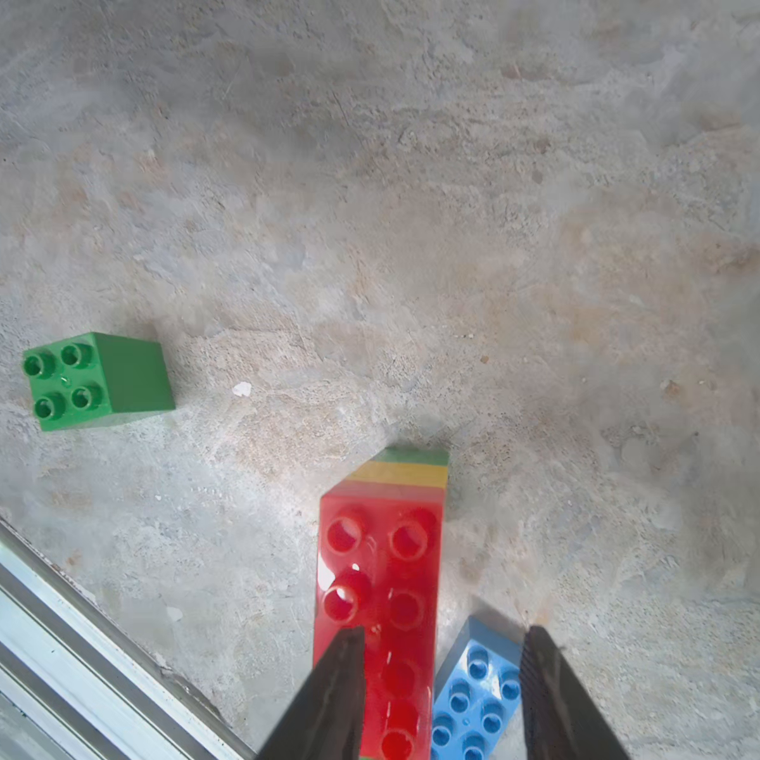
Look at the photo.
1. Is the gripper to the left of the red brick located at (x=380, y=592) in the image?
no
